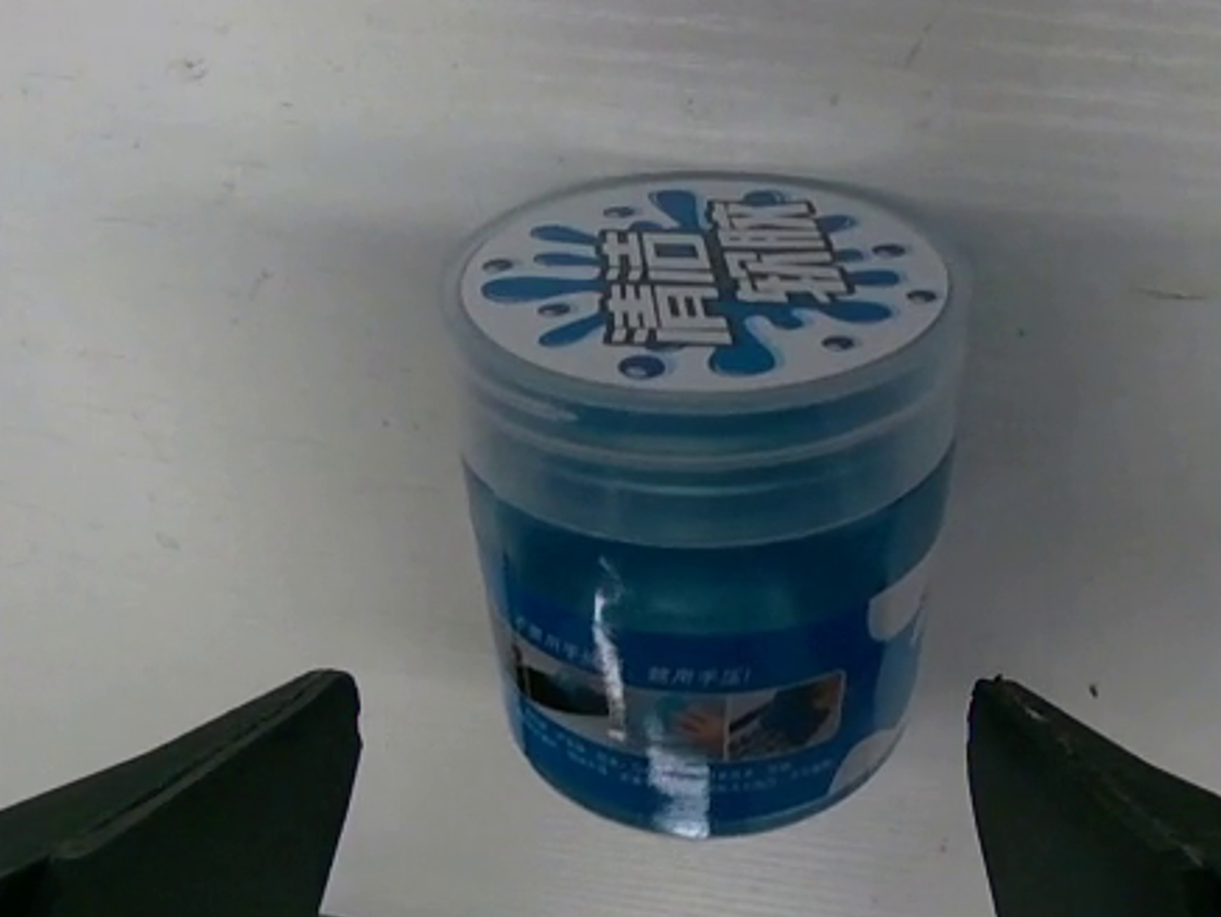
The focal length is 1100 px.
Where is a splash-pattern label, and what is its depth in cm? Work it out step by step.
Pixel: (708, 286)
Edge pixels: (462, 285), (948, 285)
Apparent size = 948 - 462 = 486 px
True size ≈ 5.7 cm
Distance from the camera = focal length * true size / apparent size = 1100 * 5.7 / 486 = 12.9 cm
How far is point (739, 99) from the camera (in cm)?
15.0
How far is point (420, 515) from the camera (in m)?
0.21
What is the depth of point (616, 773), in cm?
14.6
